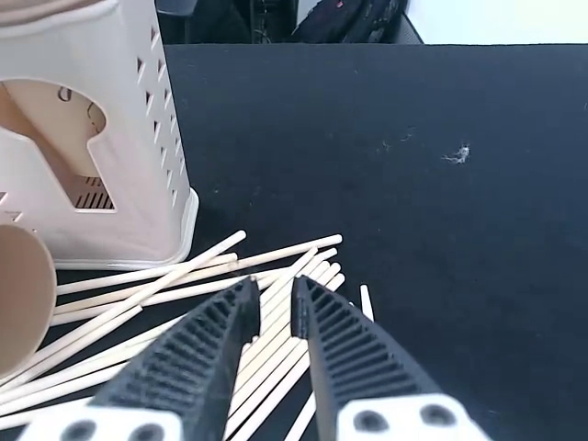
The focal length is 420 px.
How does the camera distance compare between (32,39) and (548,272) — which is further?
(548,272)

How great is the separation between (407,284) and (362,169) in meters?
0.090

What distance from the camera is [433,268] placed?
0.243 metres

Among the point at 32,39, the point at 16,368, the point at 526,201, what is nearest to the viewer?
the point at 32,39

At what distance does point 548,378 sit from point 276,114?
24.3 centimetres

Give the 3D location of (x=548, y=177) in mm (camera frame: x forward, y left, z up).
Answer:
(286, -177, 26)

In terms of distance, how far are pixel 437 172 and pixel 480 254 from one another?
0.067 m

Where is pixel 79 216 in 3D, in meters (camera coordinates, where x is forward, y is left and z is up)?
(0.211, 0.105, 0.000)

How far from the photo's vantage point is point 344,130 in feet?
1.030

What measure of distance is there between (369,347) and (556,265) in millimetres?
200

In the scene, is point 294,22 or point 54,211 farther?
point 294,22

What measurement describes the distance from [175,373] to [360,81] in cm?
31.1

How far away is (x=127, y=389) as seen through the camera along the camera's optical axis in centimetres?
8.6

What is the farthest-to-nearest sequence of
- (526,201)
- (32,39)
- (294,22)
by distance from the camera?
1. (294,22)
2. (526,201)
3. (32,39)

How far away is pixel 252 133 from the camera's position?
313 mm

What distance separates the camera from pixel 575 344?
0.710 ft

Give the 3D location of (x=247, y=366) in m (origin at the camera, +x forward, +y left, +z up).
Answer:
(0.206, 0.020, -0.074)

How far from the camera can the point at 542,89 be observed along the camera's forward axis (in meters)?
0.346

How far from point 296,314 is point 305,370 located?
96 millimetres

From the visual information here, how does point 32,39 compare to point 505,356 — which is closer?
point 32,39

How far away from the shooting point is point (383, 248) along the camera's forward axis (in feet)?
0.825

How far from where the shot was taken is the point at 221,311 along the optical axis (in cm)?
11.5

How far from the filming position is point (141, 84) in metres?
0.172
